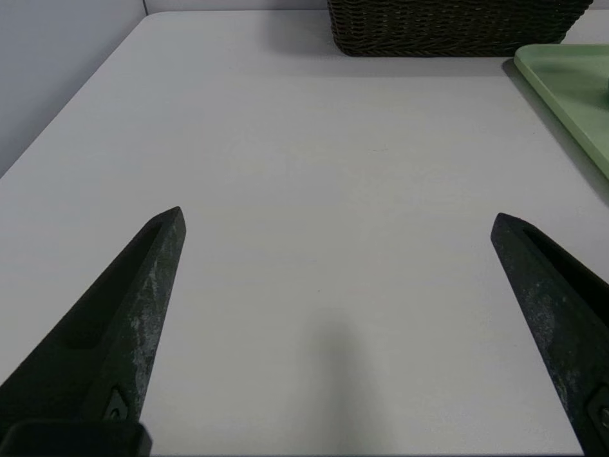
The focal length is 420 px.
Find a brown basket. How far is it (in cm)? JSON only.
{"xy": [382, 28], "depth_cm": 40.8}
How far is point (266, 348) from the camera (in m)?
0.20
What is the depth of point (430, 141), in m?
0.32
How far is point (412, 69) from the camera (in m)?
0.41
